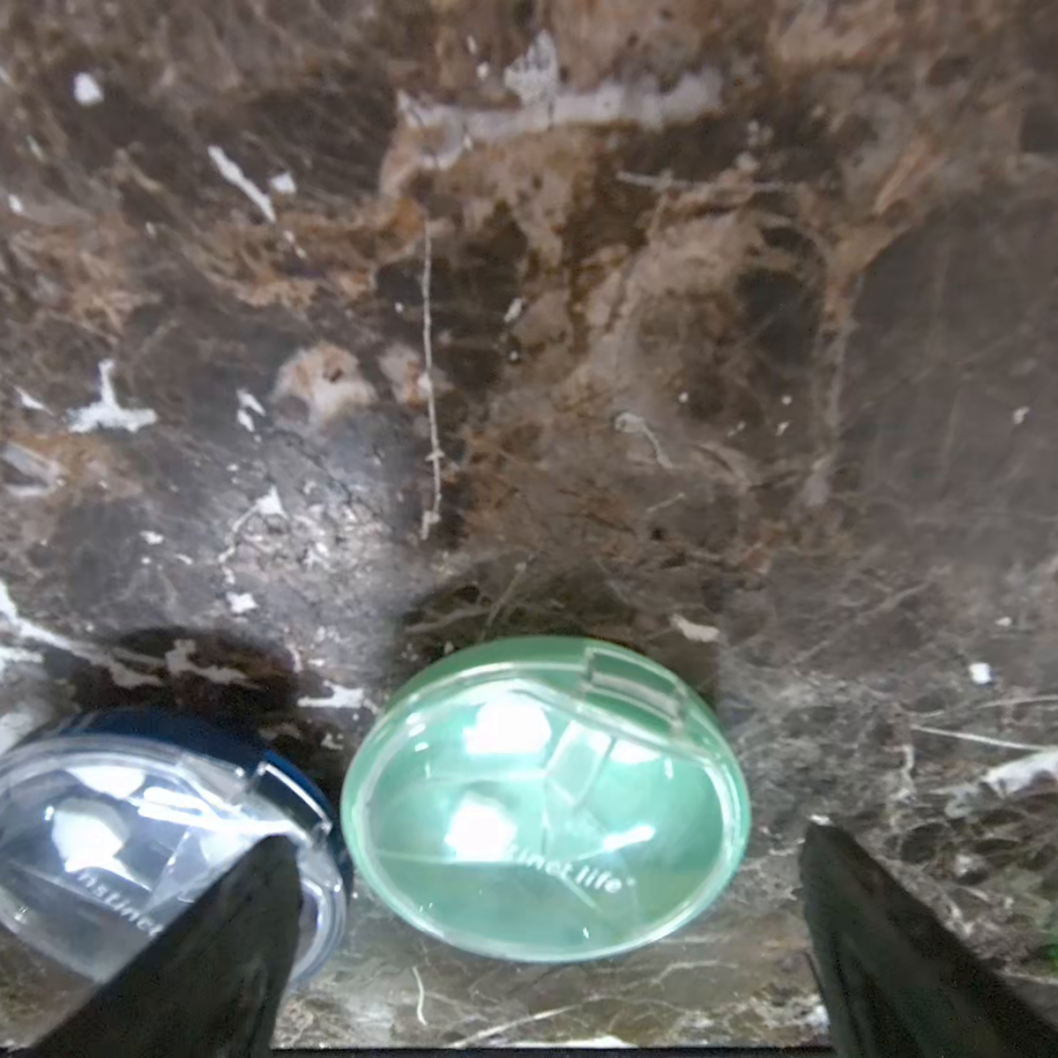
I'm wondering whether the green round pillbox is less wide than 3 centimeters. no
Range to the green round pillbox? about 10.7 centimeters
